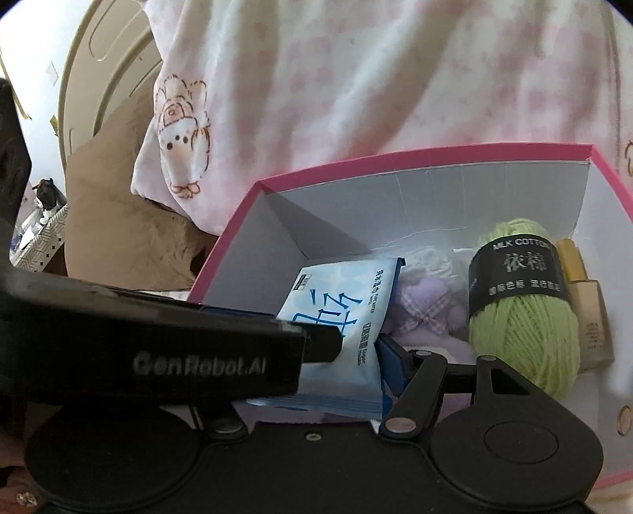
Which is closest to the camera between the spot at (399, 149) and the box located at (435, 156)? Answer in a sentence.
The box located at (435, 156) is nearer the lens.
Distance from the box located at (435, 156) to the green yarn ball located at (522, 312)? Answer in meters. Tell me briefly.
Straight line: 0.120m.
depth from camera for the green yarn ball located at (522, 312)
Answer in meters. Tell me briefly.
0.124m from the camera.
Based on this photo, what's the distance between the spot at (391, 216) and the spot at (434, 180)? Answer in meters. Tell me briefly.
About 0.053m, straight-line.
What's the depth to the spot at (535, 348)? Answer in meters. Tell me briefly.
0.114m from the camera.
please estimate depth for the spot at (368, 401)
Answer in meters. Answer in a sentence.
It's roughly 0.120m from the lens.
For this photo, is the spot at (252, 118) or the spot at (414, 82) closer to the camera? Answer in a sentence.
That would be the spot at (414, 82).
